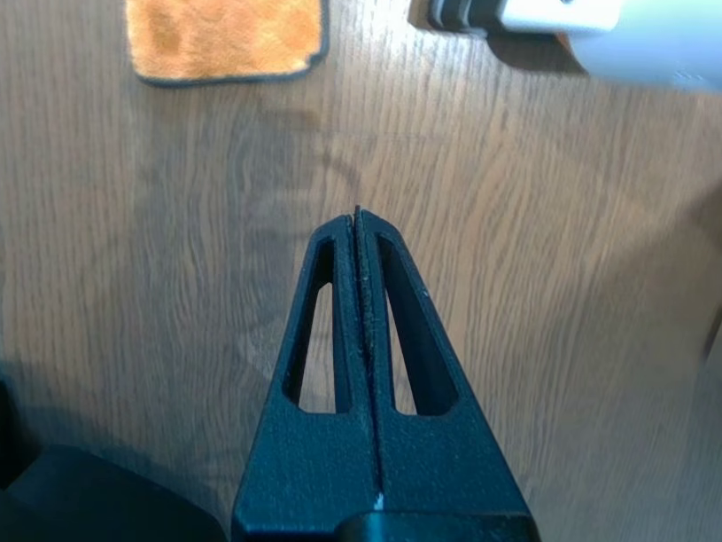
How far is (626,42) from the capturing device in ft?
0.91

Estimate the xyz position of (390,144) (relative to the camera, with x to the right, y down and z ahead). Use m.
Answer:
(0.020, -0.096, 0.429)

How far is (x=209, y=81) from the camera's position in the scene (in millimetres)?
403

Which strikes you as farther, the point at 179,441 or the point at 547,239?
the point at 179,441

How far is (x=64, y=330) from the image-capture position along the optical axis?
1.555 feet

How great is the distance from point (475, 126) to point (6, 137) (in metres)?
0.36

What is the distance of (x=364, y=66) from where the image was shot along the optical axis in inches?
16.01

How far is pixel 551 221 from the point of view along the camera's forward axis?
46.4 cm

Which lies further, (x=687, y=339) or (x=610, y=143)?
(x=687, y=339)

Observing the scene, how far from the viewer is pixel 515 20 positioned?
0.30 m

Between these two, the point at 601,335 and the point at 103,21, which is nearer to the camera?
the point at 103,21

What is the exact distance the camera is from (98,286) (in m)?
0.46

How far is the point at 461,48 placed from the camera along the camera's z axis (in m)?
0.41

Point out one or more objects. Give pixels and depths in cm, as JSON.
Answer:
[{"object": "cloth", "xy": [221, 3], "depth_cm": 37.8}]

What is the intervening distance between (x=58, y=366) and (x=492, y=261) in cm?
39.2

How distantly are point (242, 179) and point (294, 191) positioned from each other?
42 mm

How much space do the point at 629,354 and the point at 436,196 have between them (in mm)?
236

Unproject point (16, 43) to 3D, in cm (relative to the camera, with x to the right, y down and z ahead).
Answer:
(-25.2, -16.6, 38.2)
